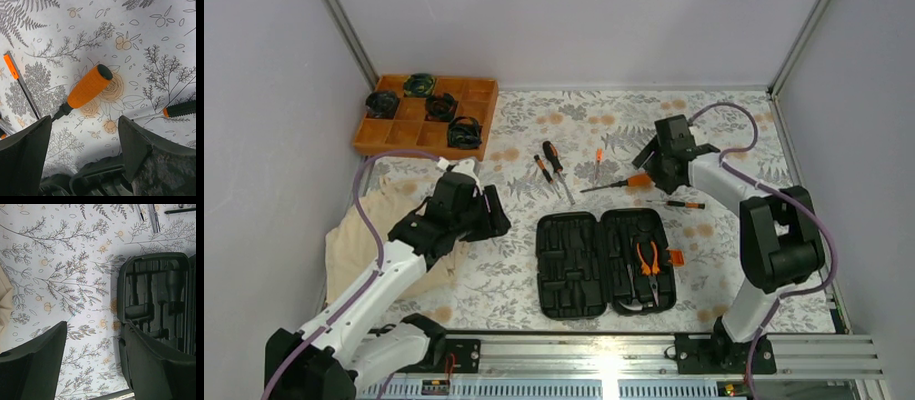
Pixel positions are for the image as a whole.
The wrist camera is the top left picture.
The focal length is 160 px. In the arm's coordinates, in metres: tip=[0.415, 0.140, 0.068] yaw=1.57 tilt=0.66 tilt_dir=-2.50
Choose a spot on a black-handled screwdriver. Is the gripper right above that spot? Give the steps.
Black-handled screwdriver: pixel (191, 107)
Spot straight below the gripper: (105, 99)
Offset right in the image ≈ 0.091 m
Offset up in the image ≈ 0.009 m, after correcting for the viewing angle (in raw pixels, the point is below the landing spot)
Image right, in the arm's axes = (cos(yaw), sin(yaw)) = (cos(1.57), sin(1.57)) = (0.001, 1.000)
Image up, in the arm's axes = (-sin(yaw), cos(yaw)) = (-1.000, 0.001)
Move = offset right × image right + offset up × image up = 0.091 × (0.001, 1.000) + 0.009 × (-1.000, 0.001) = (-0.009, 0.091) m
New position = tip + move = (0.415, 0.140) + (-0.009, 0.091) = (0.406, 0.231) m
Distance to move = √((-0.009)² + 0.091²) = 0.091 m
Lined up (within 0.02 m)? 0.091 ≥ 0.02, so no
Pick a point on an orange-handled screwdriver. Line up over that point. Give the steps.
Orange-handled screwdriver: pixel (88, 86)
Spot straight below the gripper: (105, 99)
Offset right in the image ≈ -0.012 m
Offset up in the image ≈ 0.022 m
Image right, in the arm's axes = (cos(yaw), sin(yaw)) = (cos(1.57), sin(1.57)) = (0.001, 1.000)
Image up, in the arm's axes = (-sin(yaw), cos(yaw)) = (-1.000, 0.001)
Move = offset right × image right + offset up × image up = -0.012 × (0.001, 1.000) + 0.022 × (-1.000, 0.001) = (-0.022, -0.012) m
New position = tip + move = (0.415, 0.140) + (-0.022, -0.012) = (0.393, 0.128) m
Distance to move = √((-0.022)² + (-0.012)²) = 0.025 m
Lined up already (within 0.02 m)? 0.025 ≥ 0.02, so no
